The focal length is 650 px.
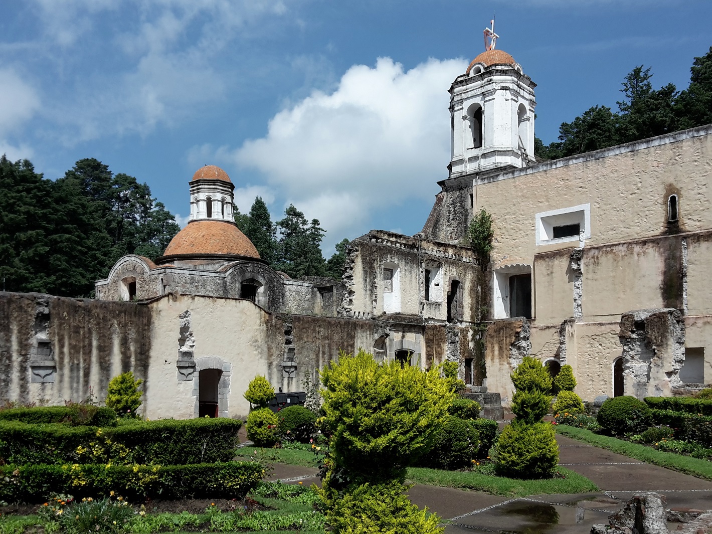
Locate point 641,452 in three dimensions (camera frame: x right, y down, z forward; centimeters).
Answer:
(539, 350, 1220)

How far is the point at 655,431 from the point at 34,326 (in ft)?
40.9

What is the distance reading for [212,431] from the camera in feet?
29.6

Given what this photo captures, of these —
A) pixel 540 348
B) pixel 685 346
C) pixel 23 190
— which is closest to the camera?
pixel 685 346

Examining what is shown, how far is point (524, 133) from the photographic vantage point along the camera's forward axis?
28500 millimetres

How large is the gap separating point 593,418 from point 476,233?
406 inches

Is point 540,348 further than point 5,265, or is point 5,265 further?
point 5,265

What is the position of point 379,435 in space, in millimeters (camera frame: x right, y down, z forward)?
(198, 1428, 5477)

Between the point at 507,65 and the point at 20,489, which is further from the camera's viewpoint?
the point at 507,65

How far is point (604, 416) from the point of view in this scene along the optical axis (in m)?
14.4

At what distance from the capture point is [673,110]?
113 feet

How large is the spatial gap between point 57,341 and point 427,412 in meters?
9.68

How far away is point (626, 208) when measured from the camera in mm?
21547

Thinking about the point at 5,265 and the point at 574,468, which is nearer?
the point at 574,468

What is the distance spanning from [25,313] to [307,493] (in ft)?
24.0

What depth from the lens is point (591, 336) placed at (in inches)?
818

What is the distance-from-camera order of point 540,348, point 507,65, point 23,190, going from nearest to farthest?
point 540,348 → point 507,65 → point 23,190

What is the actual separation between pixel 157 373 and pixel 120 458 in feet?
20.7

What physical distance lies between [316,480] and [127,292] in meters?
18.2

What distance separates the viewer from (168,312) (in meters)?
14.7

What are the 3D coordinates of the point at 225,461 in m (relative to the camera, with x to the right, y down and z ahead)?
(-1.80, 2.69, 8.93)

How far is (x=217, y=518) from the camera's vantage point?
23.1 ft

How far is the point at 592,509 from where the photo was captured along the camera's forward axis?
26.9 feet
